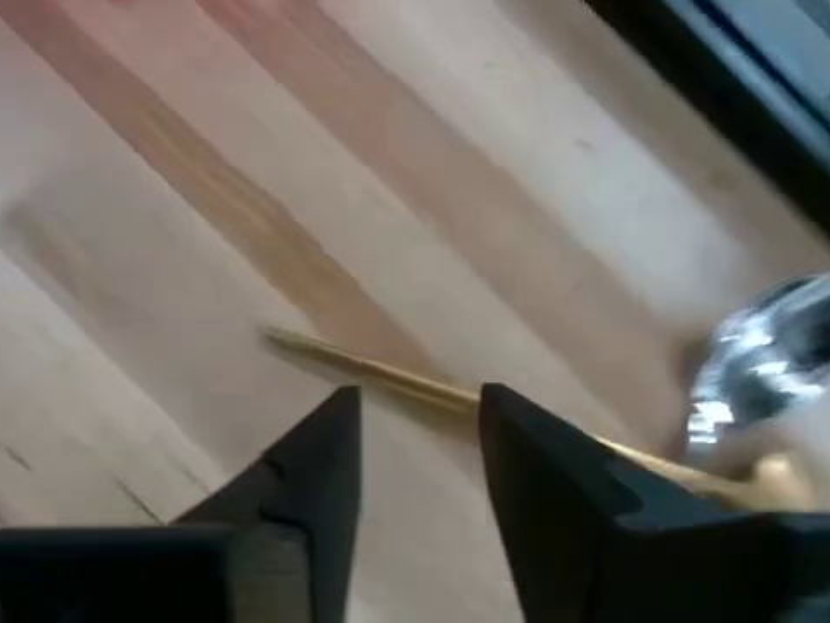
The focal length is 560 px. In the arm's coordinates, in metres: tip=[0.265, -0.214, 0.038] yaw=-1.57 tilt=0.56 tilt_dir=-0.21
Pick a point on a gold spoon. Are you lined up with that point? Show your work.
Gold spoon: at (773, 492)
Where the gripper would land: (386, 413)
Offset right in the image ≈ 0.123 m
Offset up in the image ≈ -0.023 m
Image right, in the arm's axes = (cos(yaw), sin(yaw)) = (cos(-1.57), sin(-1.57)) = (0.001, -1.000)
Image up, in the arm's axes = (-sin(yaw), cos(yaw)) = (1.000, 0.001)
Move = offset right × image right + offset up × image up = 0.123 × (0.001, -1.000) + (-0.023) × (1.000, 0.001) = (-0.023, -0.123) m
Goal = tip + move = (0.265, -0.214) + (-0.023, -0.123) = (0.242, -0.337) m
Length of the move = √((-0.023)² + (-0.123)²) = 0.125 m
Lined up (within 0.02 m)? 0.125 ≥ 0.02, so no
